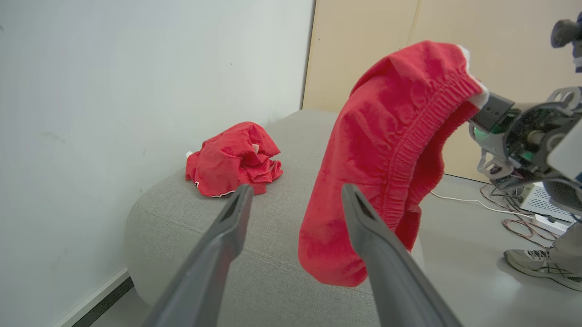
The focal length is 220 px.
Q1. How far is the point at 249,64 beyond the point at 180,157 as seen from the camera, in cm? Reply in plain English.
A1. About 21.6cm further away.

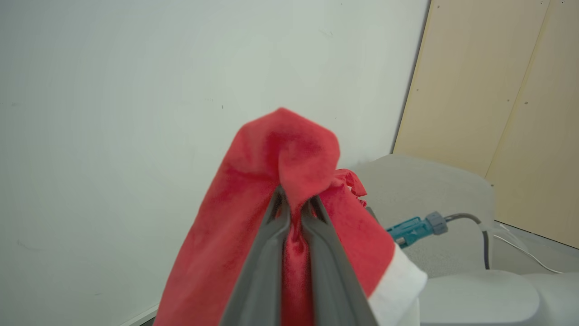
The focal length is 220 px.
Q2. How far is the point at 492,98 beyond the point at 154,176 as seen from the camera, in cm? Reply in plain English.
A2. About 58.9cm further away.

